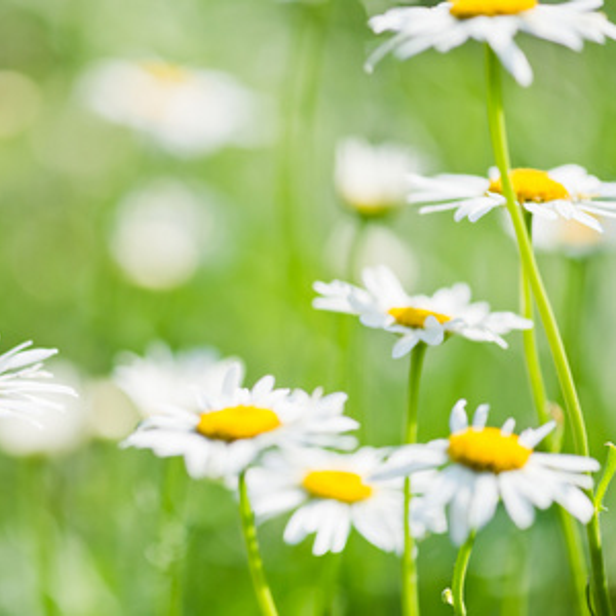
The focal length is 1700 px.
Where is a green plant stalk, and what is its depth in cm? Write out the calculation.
Location: (532, 339)
Edges: (524, 214), (541, 424)
Span in the image = √((541 − 524)² + (424 − 214)²) = 211 px
True span ≈ 3.7 cm
Distance = focal length × true span / span in the image = 1700 × 3.7 / 211 = 29.8 cm
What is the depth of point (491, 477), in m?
0.268
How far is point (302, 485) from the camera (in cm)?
33.3
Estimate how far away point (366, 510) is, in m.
0.322
